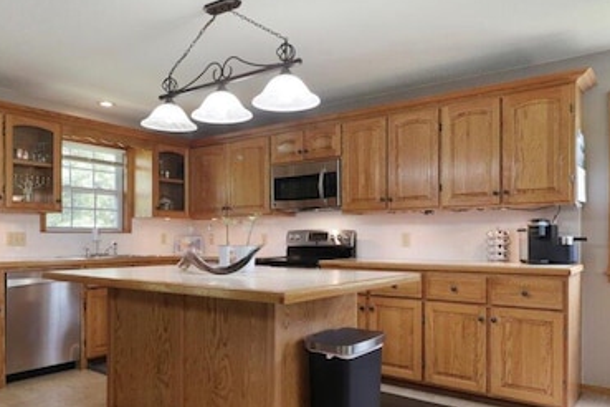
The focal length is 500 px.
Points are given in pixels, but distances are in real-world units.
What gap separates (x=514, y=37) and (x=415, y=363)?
232 centimetres

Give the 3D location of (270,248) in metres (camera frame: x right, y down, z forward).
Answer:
(-0.38, 0.51, 5.33)

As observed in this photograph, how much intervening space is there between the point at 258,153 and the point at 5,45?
7.77 ft

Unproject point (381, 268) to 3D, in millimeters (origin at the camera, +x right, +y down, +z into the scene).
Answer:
(565, 502, 3742)

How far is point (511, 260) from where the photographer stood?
3.89 meters

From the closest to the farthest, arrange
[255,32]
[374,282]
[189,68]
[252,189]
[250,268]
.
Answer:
[374,282] < [250,268] < [255,32] < [189,68] < [252,189]

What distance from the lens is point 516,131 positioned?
143 inches

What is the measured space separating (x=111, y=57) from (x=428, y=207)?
2.63 metres

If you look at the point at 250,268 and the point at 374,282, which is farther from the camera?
the point at 250,268

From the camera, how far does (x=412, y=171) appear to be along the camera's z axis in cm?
406

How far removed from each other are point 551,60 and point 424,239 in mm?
1626

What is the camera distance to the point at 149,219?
216 inches

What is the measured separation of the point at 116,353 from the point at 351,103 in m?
3.19

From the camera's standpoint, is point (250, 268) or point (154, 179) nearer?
point (250, 268)

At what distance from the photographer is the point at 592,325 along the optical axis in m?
3.66

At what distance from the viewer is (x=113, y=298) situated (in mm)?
2895

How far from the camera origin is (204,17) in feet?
9.85

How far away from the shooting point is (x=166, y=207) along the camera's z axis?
17.6 feet

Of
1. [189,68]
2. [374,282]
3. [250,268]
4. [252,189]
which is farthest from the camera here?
[252,189]

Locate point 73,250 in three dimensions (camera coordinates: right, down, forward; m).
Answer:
(-2.28, 0.47, 4.73)

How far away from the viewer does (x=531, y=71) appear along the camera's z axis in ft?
13.2

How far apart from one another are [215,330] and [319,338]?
520mm

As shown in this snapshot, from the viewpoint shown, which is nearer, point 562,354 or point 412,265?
point 562,354
